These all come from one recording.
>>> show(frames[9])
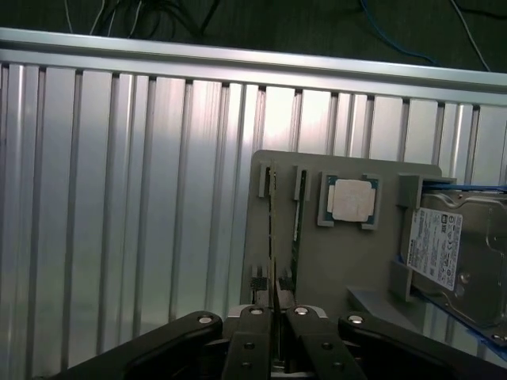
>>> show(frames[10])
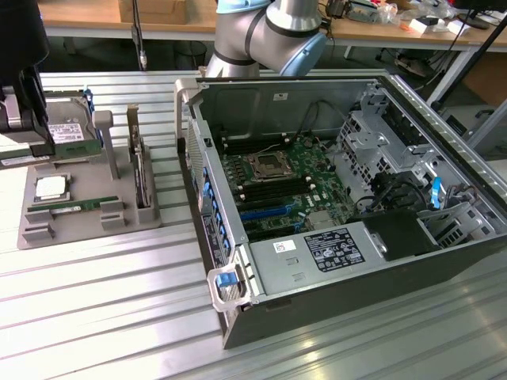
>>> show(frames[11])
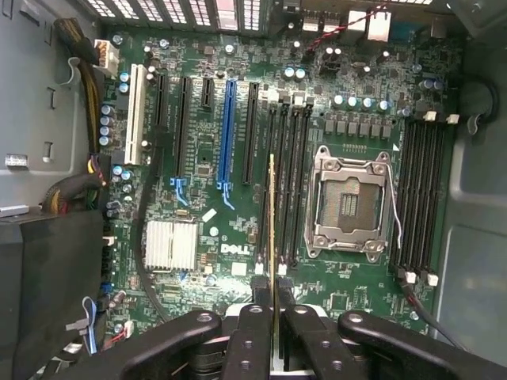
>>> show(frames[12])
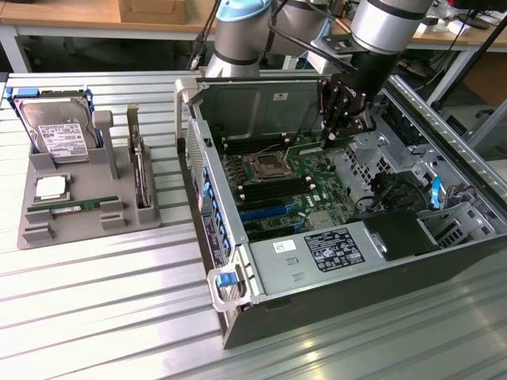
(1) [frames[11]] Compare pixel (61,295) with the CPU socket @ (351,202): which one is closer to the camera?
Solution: pixel (61,295)
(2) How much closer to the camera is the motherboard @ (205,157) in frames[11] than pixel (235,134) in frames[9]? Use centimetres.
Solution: 5.6
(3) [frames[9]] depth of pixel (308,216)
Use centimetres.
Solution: 33.5
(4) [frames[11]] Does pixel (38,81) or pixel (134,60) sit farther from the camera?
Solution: pixel (134,60)
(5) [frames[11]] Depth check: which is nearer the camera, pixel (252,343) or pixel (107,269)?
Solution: pixel (252,343)
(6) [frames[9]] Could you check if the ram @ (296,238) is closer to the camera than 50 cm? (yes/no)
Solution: yes
